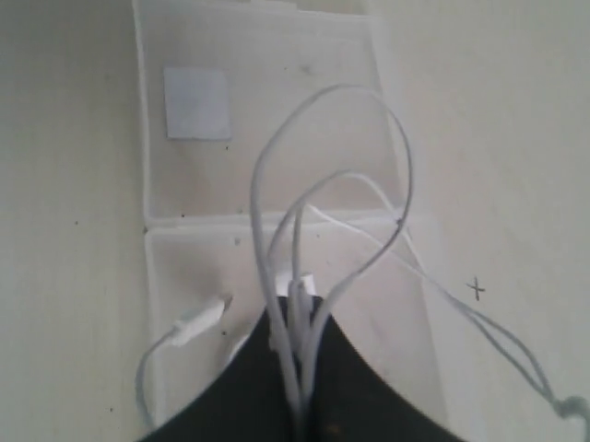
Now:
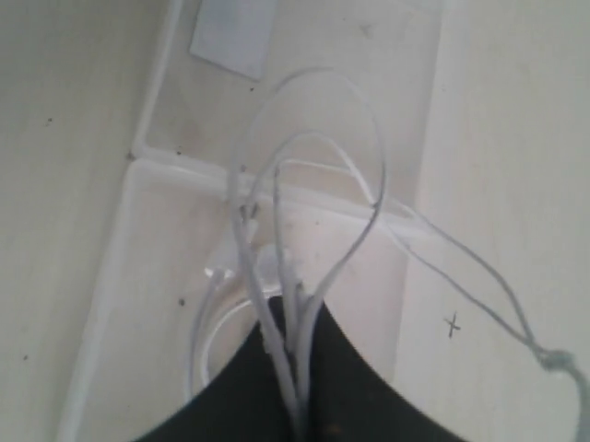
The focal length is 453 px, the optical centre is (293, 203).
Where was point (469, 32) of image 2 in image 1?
[400, 38]
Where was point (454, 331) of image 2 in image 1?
[480, 293]
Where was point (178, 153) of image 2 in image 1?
[182, 216]
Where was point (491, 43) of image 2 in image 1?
[424, 39]
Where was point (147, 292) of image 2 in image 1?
[188, 334]
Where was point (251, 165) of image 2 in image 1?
[243, 206]
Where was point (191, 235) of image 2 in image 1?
[210, 277]
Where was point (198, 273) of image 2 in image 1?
[226, 307]
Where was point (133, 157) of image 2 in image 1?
[146, 230]
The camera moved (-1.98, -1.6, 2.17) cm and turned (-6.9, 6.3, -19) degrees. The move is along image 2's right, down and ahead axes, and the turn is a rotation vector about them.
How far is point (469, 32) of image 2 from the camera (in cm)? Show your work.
Match in image 1: (400, 38)
Lens distortion: small
With the camera's turn undone = (400, 38) rotated by (6.9, -6.3, 19) degrees = (411, 17)
Parallax in x = 411 - 469 = -58 px
Pixels from centre = 411 - 293 = 118 px
Depth = (focal length * move right - pixels from centre * move ahead) / parallax = (453 * (-1.98) - 118 * 2.17) / (-58) = (-896.94 - 256.06) / (-58) = -1153 / (-58) = 19.9 cm
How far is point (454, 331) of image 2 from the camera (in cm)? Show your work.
Match in image 1: (480, 293)
Lens distortion: small
With the camera's turn undone = (480, 293) rotated by (6.9, -6.3, 19) degrees = (393, 281)
Parallax in x = 393 - 454 = -61 px
Pixels from centre = 393 - 293 = 100 px
Depth = (focal length * move right - pixels from centre * move ahead) / parallax = (453 * (-1.98) - 100 * 2.17) / (-61) = (-896.94 - 217) / (-61) = -1113.94 / (-61) = 18.3 cm
